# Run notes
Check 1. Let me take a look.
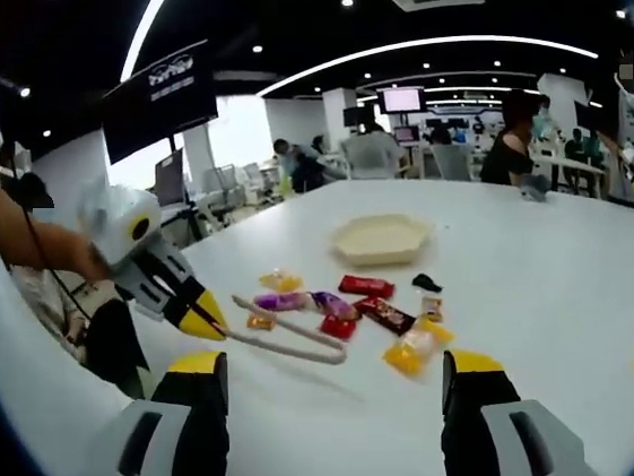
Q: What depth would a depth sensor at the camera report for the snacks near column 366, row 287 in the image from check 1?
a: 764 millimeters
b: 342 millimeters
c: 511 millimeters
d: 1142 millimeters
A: b: 342 millimeters
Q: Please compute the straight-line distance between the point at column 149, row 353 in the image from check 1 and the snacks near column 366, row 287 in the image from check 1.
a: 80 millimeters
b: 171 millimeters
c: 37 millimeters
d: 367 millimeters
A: d: 367 millimeters
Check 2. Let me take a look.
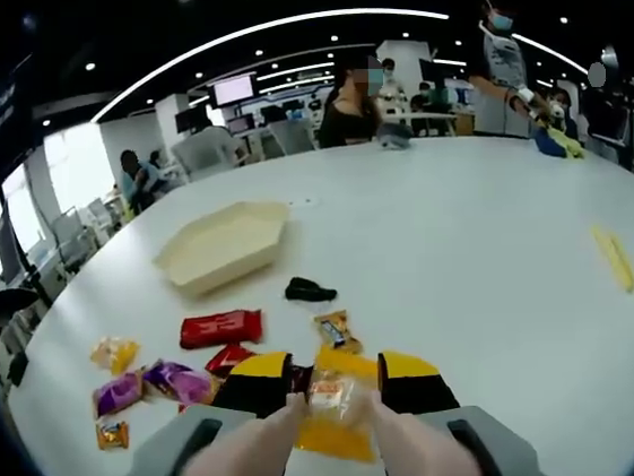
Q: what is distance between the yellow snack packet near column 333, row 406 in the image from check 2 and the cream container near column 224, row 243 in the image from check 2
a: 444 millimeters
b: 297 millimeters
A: b: 297 millimeters
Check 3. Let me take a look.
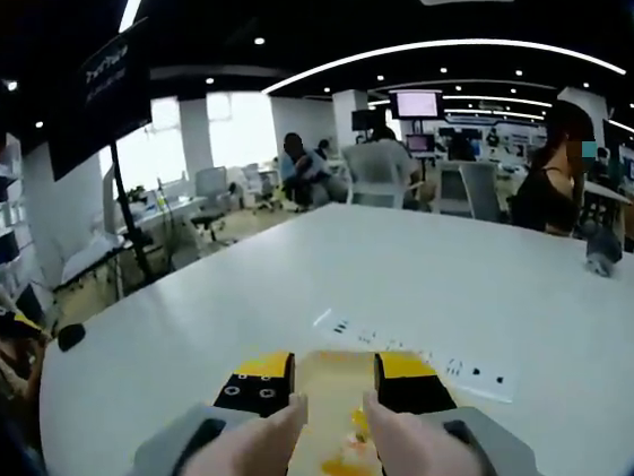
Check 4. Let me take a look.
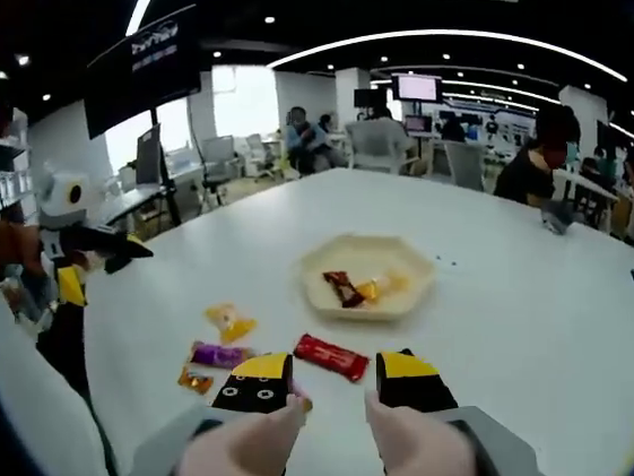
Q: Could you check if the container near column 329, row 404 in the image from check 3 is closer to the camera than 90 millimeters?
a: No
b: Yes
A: a: No
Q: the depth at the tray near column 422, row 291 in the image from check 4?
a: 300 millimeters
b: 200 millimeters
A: a: 300 millimeters
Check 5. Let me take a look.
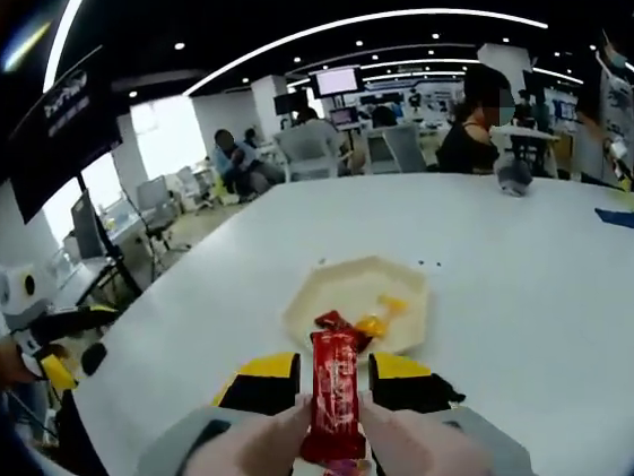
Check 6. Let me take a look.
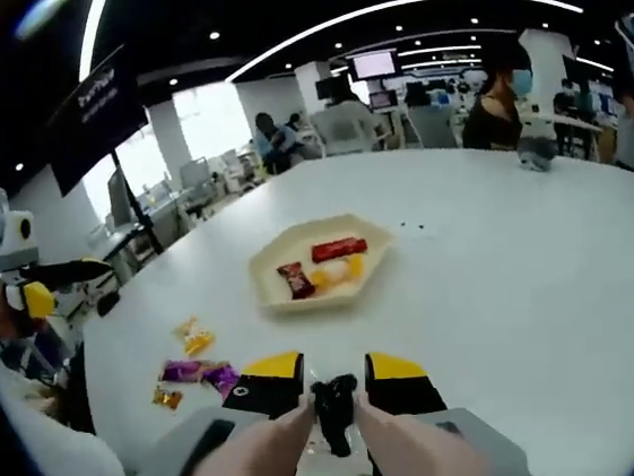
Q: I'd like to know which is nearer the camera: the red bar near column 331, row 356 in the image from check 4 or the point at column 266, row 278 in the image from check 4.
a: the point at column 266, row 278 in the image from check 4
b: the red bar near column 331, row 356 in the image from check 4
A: b: the red bar near column 331, row 356 in the image from check 4
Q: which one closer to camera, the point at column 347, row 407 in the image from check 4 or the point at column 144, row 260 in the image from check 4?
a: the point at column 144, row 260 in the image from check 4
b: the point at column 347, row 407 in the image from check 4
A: b: the point at column 347, row 407 in the image from check 4
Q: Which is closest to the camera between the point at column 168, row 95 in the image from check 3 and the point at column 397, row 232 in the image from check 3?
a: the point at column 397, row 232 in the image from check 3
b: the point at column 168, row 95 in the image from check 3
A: a: the point at column 397, row 232 in the image from check 3
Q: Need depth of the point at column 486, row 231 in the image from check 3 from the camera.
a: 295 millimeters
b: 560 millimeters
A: b: 560 millimeters
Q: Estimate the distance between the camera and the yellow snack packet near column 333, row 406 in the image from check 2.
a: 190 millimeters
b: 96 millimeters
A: b: 96 millimeters
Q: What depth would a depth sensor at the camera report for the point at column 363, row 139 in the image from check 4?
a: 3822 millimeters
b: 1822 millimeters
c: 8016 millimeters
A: b: 1822 millimeters
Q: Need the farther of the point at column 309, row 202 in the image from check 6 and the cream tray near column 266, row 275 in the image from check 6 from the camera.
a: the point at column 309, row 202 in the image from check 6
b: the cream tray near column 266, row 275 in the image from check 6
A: a: the point at column 309, row 202 in the image from check 6
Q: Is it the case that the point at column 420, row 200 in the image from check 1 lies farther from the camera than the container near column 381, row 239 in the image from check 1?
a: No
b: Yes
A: b: Yes
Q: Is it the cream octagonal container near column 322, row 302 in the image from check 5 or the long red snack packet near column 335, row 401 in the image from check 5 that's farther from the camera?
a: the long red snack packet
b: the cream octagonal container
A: b: the cream octagonal container
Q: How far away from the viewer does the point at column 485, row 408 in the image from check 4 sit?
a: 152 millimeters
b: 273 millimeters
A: a: 152 millimeters
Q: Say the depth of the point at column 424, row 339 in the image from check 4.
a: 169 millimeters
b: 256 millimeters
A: b: 256 millimeters
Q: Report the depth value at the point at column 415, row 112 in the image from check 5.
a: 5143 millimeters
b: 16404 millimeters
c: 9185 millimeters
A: a: 5143 millimeters
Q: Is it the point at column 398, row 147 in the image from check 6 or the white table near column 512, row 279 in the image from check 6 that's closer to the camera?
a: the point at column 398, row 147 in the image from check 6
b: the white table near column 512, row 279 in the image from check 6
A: b: the white table near column 512, row 279 in the image from check 6
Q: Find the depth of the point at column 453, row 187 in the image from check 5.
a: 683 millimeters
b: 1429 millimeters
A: a: 683 millimeters
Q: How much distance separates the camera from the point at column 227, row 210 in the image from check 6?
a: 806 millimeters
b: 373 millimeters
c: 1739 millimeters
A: a: 806 millimeters
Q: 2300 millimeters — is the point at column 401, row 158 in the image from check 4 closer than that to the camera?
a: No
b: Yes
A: b: Yes
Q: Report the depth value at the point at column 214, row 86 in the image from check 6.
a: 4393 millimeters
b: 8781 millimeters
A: a: 4393 millimeters
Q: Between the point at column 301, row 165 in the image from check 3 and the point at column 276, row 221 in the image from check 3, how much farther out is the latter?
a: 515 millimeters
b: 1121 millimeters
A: b: 1121 millimeters
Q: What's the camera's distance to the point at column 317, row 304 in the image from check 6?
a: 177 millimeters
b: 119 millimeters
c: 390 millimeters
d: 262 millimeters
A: d: 262 millimeters
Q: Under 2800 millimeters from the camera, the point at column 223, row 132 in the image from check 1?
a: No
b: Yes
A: a: No
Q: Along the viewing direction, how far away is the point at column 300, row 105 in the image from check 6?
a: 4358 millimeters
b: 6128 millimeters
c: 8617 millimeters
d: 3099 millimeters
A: b: 6128 millimeters
